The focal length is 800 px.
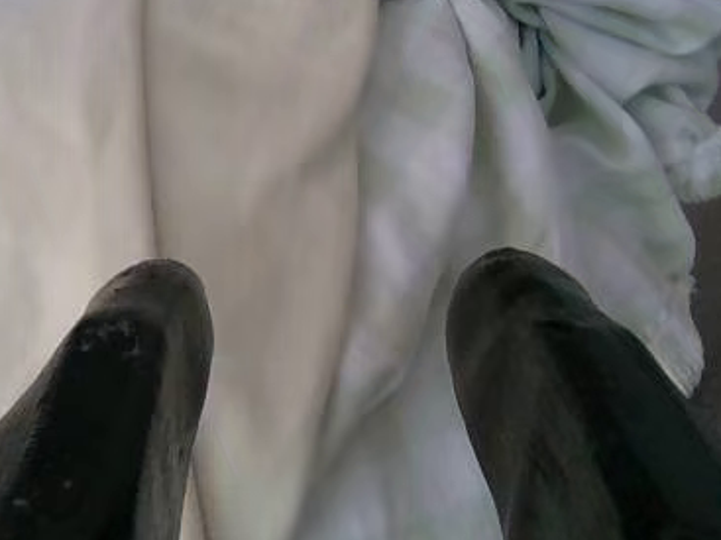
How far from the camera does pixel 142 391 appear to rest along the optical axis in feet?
0.23

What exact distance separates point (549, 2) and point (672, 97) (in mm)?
47

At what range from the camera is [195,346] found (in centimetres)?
9.5

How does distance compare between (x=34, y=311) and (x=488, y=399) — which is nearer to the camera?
(x=488, y=399)

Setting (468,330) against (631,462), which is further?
(468,330)

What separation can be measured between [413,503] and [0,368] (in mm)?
95

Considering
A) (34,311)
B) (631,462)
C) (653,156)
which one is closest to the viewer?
(631,462)

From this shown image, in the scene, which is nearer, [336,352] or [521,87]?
[336,352]

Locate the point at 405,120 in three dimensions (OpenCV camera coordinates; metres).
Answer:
(0.011, -0.037, 0.199)

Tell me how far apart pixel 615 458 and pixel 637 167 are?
0.17 m

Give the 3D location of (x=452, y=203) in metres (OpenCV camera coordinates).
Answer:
(0.022, -0.016, 0.193)

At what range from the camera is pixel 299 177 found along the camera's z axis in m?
0.18

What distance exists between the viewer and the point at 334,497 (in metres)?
0.18

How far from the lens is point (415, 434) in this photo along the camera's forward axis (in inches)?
7.31

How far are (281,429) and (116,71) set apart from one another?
89 mm

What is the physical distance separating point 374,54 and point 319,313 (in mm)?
73

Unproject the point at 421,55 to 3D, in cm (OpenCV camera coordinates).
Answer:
(1.6, -5.5, 20.8)

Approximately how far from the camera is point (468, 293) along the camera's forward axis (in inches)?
4.03

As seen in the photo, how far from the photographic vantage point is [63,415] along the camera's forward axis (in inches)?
2.56

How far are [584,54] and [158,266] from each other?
0.17 metres

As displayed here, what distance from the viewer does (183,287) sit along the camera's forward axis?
3.67 inches

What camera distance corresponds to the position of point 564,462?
0.236ft

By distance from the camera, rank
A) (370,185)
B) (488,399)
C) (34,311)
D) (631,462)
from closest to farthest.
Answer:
(631,462) < (488,399) < (34,311) < (370,185)
